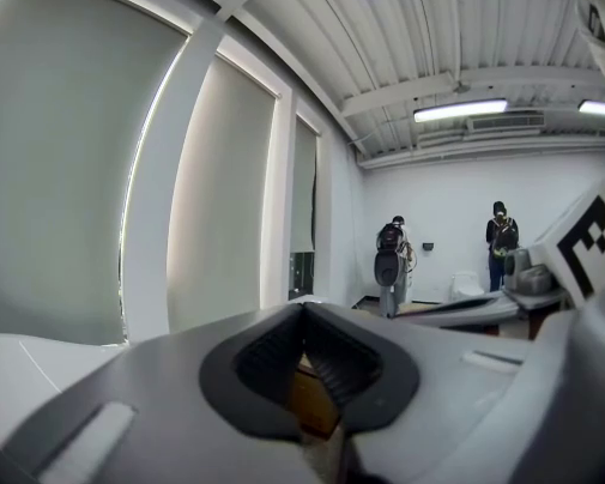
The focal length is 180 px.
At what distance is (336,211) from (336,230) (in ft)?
0.76

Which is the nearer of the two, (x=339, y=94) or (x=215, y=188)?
(x=215, y=188)

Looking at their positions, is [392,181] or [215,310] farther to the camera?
[392,181]

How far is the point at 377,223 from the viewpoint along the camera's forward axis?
3043mm

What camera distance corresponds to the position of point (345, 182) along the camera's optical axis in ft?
7.77

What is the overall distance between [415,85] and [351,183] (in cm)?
155.3

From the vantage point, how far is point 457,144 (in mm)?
1883

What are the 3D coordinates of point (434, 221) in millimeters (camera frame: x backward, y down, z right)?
(-2503, -280, 2101)

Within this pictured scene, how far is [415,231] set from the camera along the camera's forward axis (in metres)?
2.68

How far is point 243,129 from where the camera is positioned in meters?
1.21

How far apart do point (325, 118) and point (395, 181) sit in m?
1.73

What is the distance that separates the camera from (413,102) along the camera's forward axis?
5.316 feet

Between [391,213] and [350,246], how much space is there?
108.4 cm

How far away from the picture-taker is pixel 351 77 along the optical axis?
140.7cm

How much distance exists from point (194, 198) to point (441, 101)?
2.83 m

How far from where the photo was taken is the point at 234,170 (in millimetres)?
1191

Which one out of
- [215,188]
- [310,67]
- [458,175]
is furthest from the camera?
[458,175]

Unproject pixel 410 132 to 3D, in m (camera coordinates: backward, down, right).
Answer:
(-2.241, -1.652, 1.704)

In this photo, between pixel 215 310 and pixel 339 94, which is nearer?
pixel 215 310

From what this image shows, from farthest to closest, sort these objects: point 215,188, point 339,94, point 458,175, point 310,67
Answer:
point 458,175 → point 339,94 → point 310,67 → point 215,188

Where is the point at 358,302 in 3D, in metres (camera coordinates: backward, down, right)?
(-2.909, 1.018, 0.929)

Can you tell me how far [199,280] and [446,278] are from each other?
124.69 inches

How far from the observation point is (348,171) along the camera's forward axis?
8.068 feet
